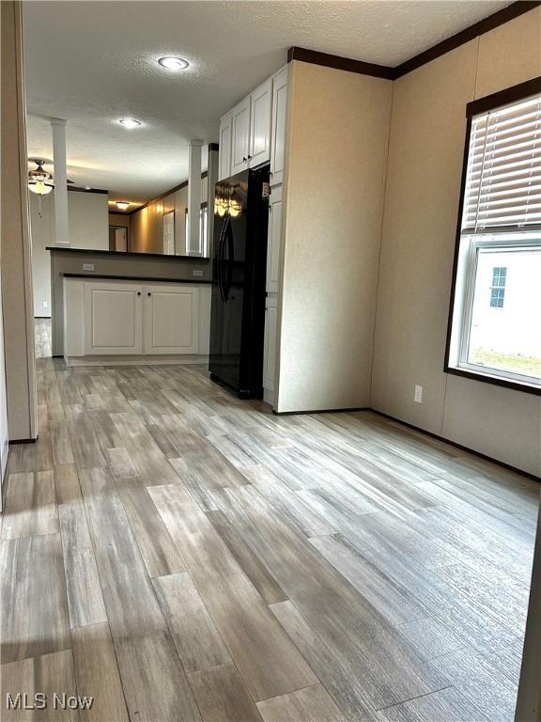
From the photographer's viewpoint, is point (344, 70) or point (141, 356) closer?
point (344, 70)

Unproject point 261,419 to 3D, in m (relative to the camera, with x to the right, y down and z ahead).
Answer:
(-0.06, 0.40, 3.43)

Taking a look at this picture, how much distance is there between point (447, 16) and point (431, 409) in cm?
221

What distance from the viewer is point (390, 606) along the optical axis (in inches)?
58.0

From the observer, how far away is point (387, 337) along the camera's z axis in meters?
3.60

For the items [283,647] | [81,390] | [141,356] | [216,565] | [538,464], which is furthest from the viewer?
[141,356]

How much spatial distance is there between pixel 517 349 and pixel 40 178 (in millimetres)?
6803

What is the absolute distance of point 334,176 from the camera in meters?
3.43

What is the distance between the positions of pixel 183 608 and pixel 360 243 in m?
2.81

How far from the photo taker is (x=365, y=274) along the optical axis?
3.66 meters

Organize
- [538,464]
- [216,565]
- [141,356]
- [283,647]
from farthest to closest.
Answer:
1. [141,356]
2. [538,464]
3. [216,565]
4. [283,647]

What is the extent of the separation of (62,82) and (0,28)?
2101 millimetres

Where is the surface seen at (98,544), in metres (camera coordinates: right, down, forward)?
(-0.59, 0.63, 1.73)

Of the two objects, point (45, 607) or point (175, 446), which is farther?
point (175, 446)

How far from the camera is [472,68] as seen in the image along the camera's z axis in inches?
110

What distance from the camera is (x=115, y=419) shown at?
323cm

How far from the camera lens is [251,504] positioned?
2.11 meters

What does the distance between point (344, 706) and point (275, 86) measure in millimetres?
3594

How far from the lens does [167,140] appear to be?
18.8 ft

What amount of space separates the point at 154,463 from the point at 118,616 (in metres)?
1.17

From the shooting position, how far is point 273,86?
354 centimetres

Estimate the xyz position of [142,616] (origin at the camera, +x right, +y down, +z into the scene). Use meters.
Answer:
(-0.35, 0.70, 1.38)

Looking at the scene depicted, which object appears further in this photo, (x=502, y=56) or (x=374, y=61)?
(x=374, y=61)
